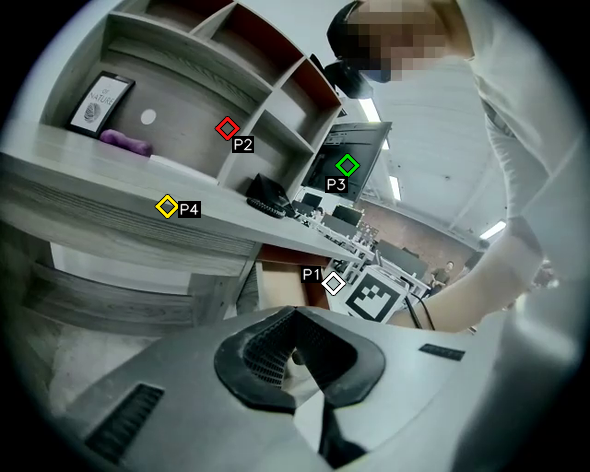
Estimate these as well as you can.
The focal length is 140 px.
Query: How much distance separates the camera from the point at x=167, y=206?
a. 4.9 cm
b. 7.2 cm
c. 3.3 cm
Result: b.
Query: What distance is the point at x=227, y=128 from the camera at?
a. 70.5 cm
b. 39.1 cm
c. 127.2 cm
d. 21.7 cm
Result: b.
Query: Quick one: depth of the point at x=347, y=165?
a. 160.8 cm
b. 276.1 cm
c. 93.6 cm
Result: c.
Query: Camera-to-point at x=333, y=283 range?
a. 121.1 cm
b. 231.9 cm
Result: b.
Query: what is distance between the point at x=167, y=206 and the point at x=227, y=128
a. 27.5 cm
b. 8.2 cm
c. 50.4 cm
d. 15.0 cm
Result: c.
